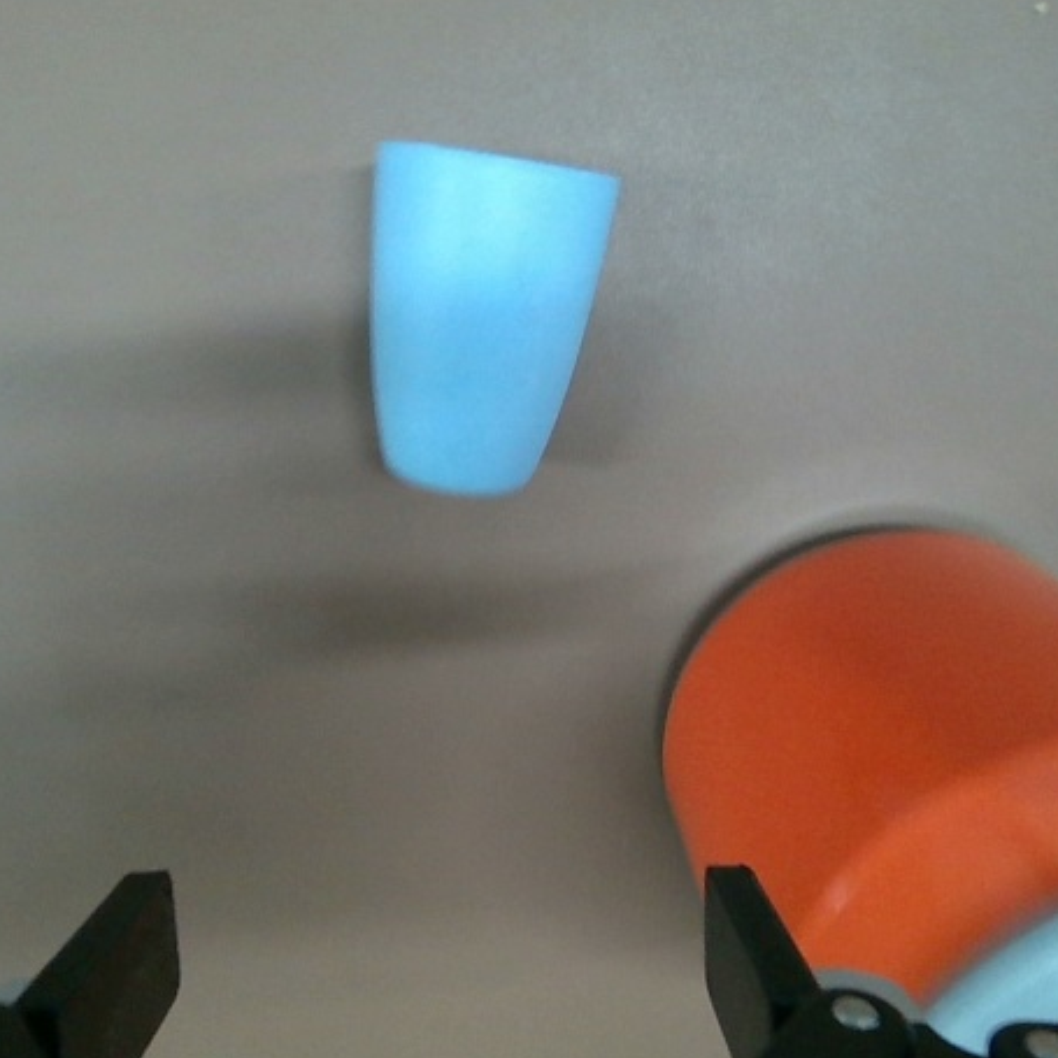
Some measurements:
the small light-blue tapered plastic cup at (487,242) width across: 7.1 cm.
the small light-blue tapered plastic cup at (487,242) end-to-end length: 11.2 cm.
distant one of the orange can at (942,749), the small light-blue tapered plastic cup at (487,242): The small light-blue tapered plastic cup.
